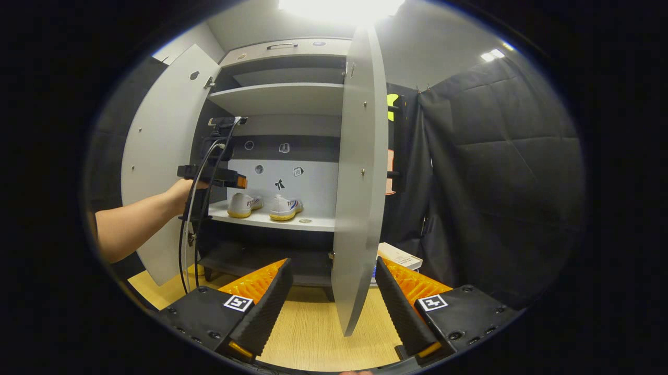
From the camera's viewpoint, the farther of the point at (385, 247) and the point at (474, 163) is the point at (385, 247).
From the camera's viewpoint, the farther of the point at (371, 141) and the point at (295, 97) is the point at (295, 97).
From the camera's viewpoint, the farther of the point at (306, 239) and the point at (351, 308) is the point at (306, 239).
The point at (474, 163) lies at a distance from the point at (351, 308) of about 846 millimeters.
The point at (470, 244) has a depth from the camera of 603 millimeters.
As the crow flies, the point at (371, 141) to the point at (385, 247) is 792 millimeters.
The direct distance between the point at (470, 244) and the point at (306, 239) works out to 819 millimeters.
